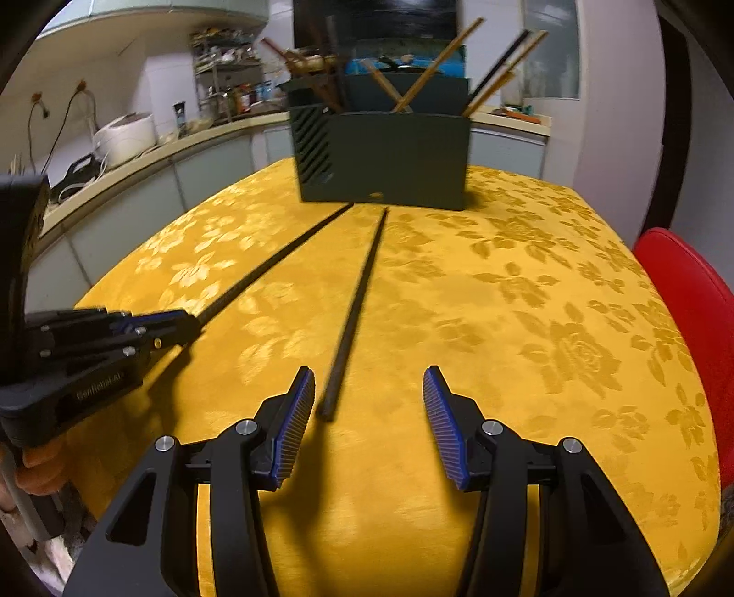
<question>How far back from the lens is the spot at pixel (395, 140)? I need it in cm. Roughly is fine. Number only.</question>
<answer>27</answer>
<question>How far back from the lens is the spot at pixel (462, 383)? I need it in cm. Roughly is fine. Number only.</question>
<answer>14</answer>
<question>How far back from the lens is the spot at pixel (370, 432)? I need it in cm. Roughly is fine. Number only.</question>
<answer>12</answer>
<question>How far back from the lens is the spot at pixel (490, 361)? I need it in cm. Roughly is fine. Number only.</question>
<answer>15</answer>
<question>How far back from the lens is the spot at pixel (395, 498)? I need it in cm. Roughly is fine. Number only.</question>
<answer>10</answer>
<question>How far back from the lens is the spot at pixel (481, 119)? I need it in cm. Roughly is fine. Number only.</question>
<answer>76</answer>
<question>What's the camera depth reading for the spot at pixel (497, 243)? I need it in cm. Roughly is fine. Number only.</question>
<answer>25</answer>
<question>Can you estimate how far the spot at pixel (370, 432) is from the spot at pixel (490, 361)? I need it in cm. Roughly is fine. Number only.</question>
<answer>8</answer>
